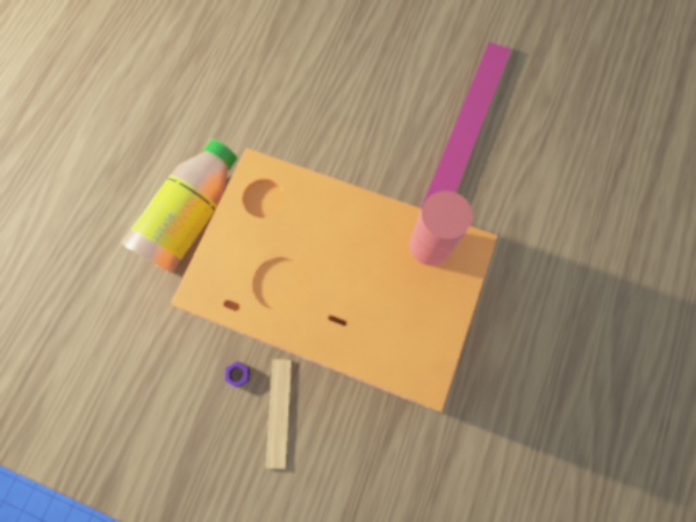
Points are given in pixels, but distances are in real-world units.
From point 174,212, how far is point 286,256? 12 cm
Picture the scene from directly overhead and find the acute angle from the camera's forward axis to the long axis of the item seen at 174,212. 34 degrees
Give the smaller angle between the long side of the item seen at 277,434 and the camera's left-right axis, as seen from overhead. 89 degrees
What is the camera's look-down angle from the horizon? 75 degrees
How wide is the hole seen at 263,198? 3 cm
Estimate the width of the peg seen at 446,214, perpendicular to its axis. 3 cm
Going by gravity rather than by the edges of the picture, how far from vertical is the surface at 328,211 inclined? 90 degrees
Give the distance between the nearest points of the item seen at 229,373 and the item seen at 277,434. 2 cm
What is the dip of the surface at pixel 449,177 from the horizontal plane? 0 degrees
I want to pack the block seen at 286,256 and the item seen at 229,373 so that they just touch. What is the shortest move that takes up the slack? 2 cm
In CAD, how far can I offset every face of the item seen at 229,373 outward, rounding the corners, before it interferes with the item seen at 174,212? 10 cm
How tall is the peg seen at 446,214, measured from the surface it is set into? 7 cm
